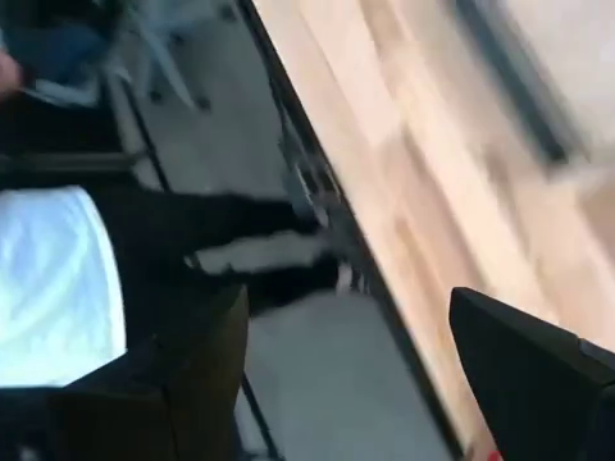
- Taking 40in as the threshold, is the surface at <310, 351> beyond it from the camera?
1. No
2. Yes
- 2
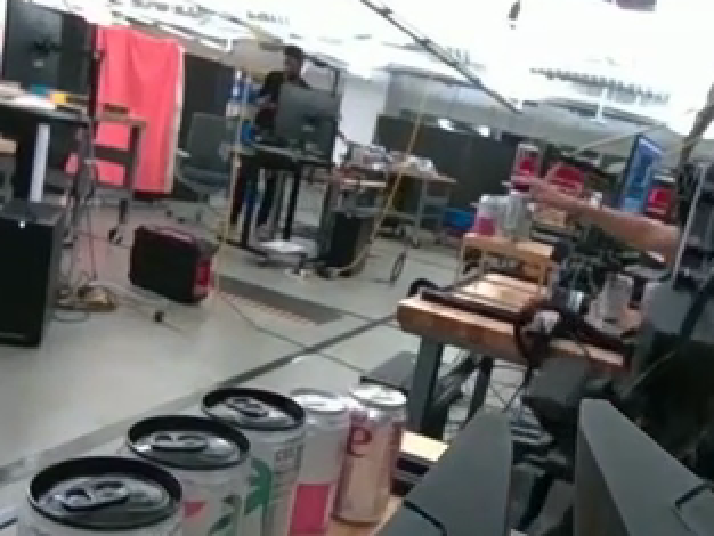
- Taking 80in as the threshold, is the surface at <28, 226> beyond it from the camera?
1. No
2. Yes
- 2
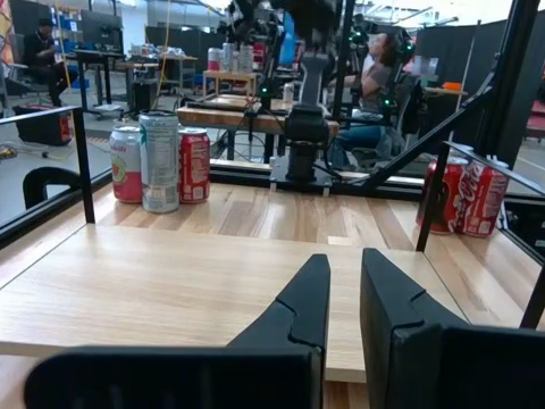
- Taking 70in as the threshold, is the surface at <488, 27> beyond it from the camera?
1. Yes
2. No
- 1
